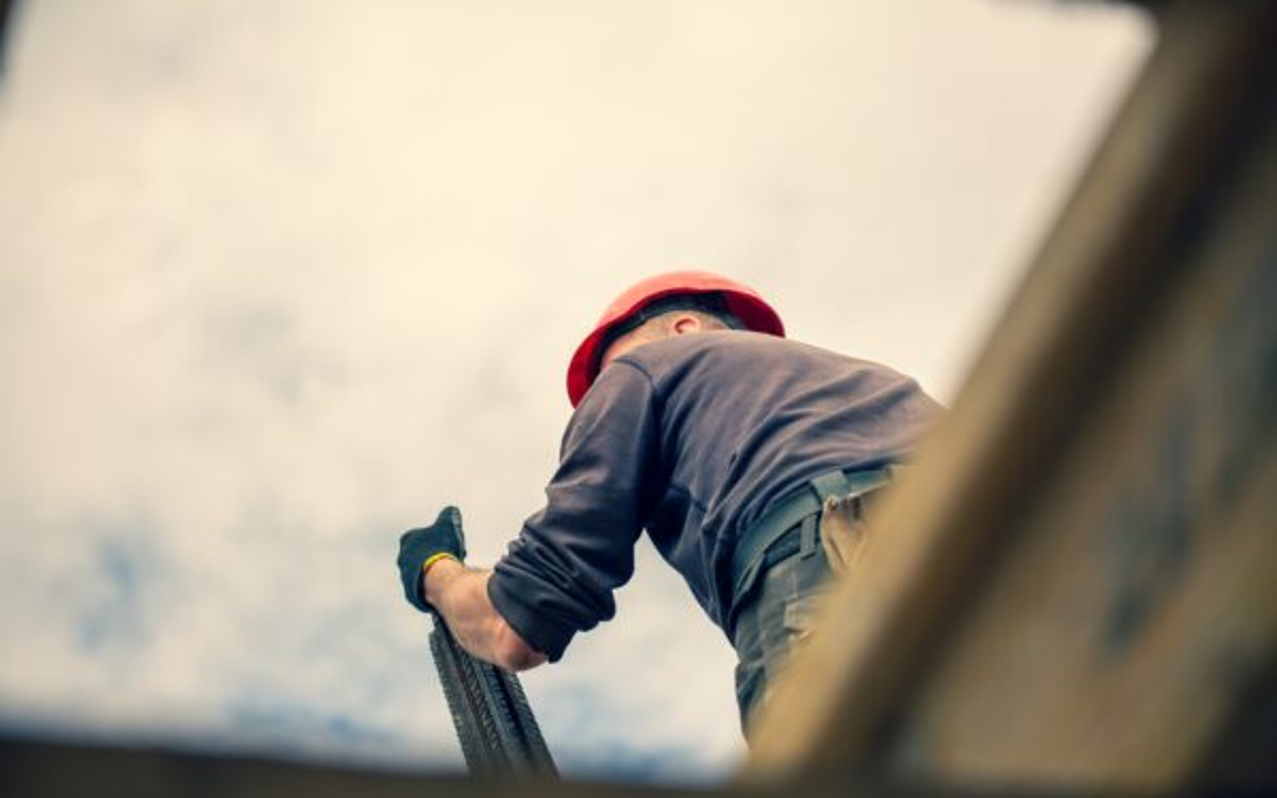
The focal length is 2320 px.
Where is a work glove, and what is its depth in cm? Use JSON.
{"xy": [428, 552], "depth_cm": 280.2}
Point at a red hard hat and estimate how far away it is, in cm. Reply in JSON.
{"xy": [660, 290], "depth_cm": 309.0}
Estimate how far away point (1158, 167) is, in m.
1.406
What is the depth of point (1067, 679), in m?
1.418
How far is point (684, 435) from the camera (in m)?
2.578
